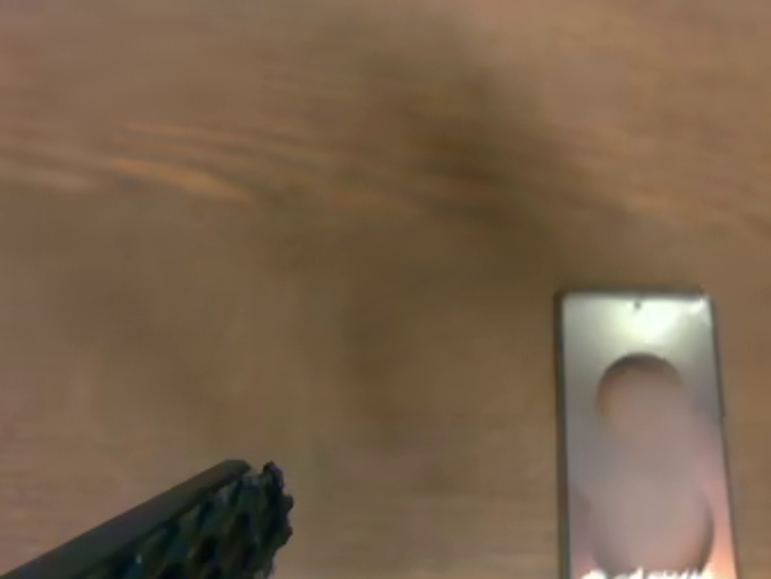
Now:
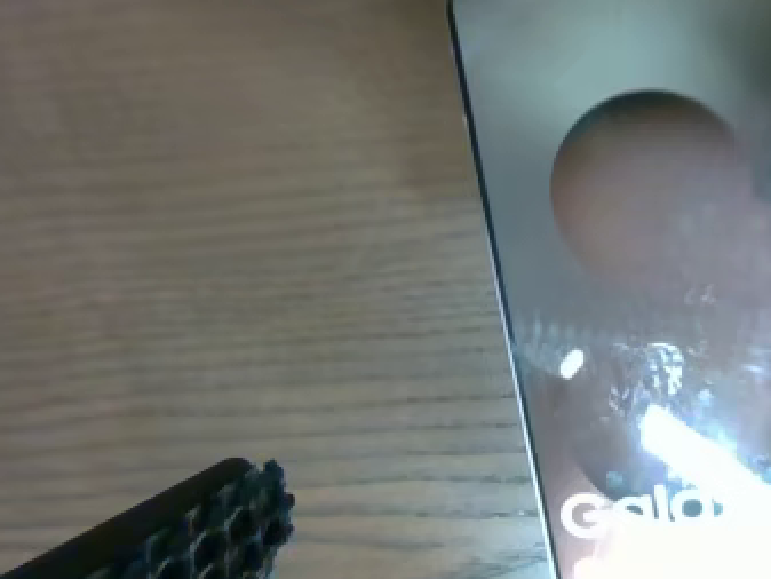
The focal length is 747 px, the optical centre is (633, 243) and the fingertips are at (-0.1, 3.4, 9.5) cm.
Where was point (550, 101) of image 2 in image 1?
[601, 350]
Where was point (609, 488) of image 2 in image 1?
[609, 568]
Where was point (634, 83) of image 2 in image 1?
[640, 348]
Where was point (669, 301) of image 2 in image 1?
[647, 463]
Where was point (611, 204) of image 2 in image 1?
[624, 406]
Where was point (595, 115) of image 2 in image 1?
[621, 361]
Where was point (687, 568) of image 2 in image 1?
out of view
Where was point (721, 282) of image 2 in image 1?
[674, 457]
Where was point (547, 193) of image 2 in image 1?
[594, 393]
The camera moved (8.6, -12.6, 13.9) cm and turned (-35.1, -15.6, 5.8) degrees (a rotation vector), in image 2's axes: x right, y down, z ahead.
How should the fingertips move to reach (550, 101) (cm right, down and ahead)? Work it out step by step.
Same point in image 1: (601, 350)
Lens distortion: small
With the camera's turn undone = (601, 350) rotated by (35.1, 15.6, -5.8) degrees = (809, -152)
Parallax in x = 809 - 550 = 259 px
Pixels from centre = 809 - 633 = 176 px
Depth = (focal length * move right - pixels from centre * move ahead) / parallax = (747 * 8.6 - 176 * 13.9) / 259 = (6424.2 - 2446.4) / 259 = 3977.8 / 259 = 15.4 cm
Right of the camera = (x - centre x) * depth / focal length = (550 - 633) * 15.4 / 747 = -1.7 cm
Down from the camera = (y - centre y) * depth / focal length = (101 - 243) * 15.4 / 747 = -2.9 cm
Offset = (right, down, depth) - fingertips = (-1.7, -2.9, 15.4) - (-0.1, 3.4, 9.5) = (-1.6, -6.3, 5.9) cm
Would the fingertips close on that exact spot? no
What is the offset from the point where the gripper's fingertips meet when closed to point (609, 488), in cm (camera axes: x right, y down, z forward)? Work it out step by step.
Same point in image 1: (609, 568)
Lens distortion: small
With the camera's turn undone = (609, 568) rotated by (35.1, 15.6, -5.8) degrees = (826, 80)
Parallax in y = 80 - 488 = -408 px
Pixels from centre = 80 - 243 = -163 px
Depth = (focal length * move down - pixels from centre * move ahead) / parallax = (747 * (-12.6) - (-163) * 13.9) / (-408) = (-9412.2 - (-2265.7)) / (-408) = -7146.5 / (-408) = 17.5 cm
Right of the camera = (x - centre x) * depth / focal length = (609 - 633) * 17.5 / 747 = -0.6 cm
Down from the camera = (y - centre y) * depth / focal length = (488 - 243) * 17.5 / 747 = 5.7 cm
Offset = (right, down, depth) - fingertips = (-0.6, 5.7, 17.5) - (-0.1, 3.4, 9.5) = (-0.5, 2.3, 8.0) cm
Would the fingertips close on that exact spot? no
